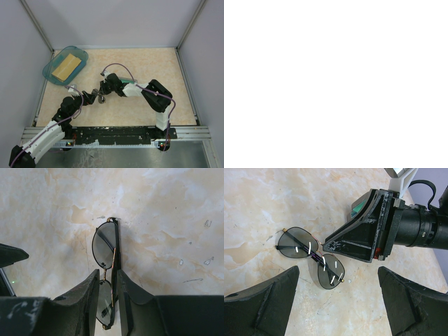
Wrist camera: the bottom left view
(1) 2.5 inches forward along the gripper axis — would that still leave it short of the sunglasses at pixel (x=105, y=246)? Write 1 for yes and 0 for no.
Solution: 0
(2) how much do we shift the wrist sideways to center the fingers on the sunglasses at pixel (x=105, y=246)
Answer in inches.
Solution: Best guess: 0.2 inches to the left.
